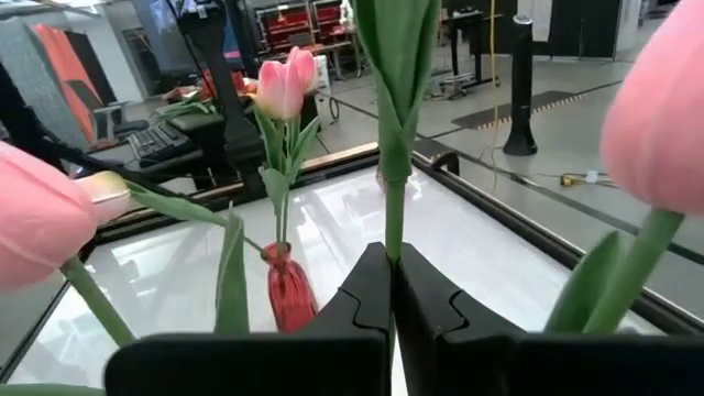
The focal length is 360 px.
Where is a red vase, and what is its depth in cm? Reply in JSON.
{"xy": [294, 306], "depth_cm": 43.1}
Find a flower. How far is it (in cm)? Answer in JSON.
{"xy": [52, 212], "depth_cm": 8.8}
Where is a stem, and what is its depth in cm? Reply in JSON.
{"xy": [663, 220], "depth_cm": 5.9}
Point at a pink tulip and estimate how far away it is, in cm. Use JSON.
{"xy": [653, 125], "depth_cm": 5.3}
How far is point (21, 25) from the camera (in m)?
3.105
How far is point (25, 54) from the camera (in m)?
3.122
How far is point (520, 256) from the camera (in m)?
0.506
